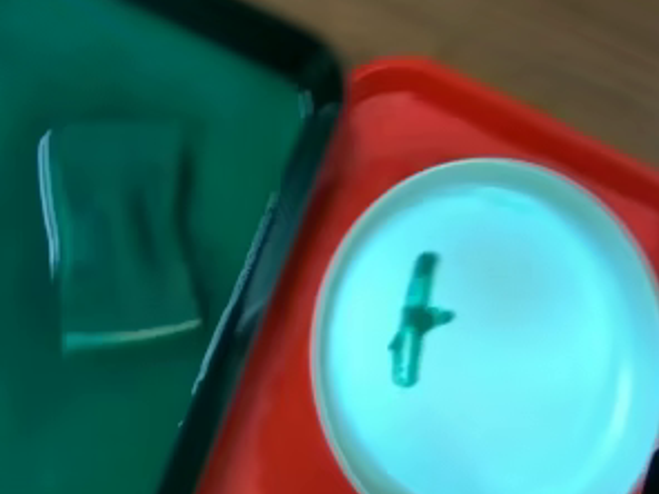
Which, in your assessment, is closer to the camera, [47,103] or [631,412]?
[47,103]

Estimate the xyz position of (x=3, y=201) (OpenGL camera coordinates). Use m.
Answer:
(-0.139, 0.020, -0.299)

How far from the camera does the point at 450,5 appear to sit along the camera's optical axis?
15.07 inches

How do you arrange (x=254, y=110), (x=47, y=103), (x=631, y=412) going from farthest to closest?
(x=631, y=412) → (x=254, y=110) → (x=47, y=103)

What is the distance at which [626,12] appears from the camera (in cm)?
41.7

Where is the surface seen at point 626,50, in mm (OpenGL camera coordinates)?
(166, 111, -414)

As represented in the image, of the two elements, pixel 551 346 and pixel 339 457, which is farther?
pixel 551 346

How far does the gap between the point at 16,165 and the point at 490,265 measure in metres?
0.228

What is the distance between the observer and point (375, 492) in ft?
1.058

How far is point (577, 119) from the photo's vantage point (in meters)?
0.398

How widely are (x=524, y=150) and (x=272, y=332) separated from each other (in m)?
0.164

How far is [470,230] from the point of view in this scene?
36.4cm

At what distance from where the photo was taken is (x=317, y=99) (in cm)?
33.9

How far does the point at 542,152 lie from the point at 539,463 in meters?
0.157

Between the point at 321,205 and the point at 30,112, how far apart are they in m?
0.138

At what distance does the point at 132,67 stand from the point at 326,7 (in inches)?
4.06

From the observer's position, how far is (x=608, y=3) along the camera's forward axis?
414 millimetres

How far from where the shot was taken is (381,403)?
0.340 meters

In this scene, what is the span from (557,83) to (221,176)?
0.635 feet

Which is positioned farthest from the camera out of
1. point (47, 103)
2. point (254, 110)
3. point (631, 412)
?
point (631, 412)

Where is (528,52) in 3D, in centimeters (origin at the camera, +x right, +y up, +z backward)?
(10.6, 10.5, -39.4)

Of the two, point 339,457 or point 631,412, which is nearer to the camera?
point 339,457

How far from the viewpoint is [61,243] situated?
304 millimetres
